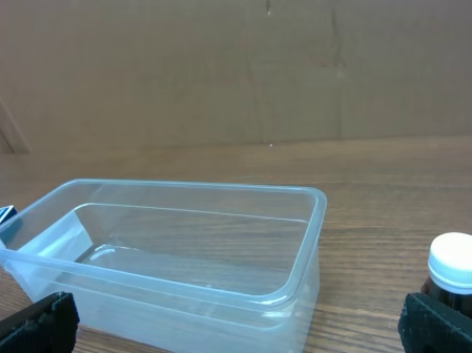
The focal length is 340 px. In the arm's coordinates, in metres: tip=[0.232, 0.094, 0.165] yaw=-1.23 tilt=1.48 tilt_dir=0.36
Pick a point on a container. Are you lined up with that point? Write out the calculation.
Container: pixel (181, 258)
Where the gripper would land, going straight down: below the picture
Gap right in the picture ≈ -0.099 m
Gap up in the picture ≈ 0.244 m
Picture right, in the arm's axes = (cos(yaw), sin(yaw)) = (cos(-1.23), sin(-1.23)) = (0.334, -0.942)
Picture up, in the arm's axes = (-sin(yaw), cos(yaw)) = (0.942, 0.334)
Move = gap right * picture right + gap up * picture up = -0.099 * (0.334, -0.942) + 0.244 * (0.942, 0.334) = (0.197, 0.175) m
Goal = tip + move = (0.232, 0.094) + (0.197, 0.175) = (0.429, 0.269) m
Length of the move = sqrt(0.197^2 + 0.175^2) = 0.264 m
Lined up (within 0.02 m)? 0.264 >= 0.02, so no
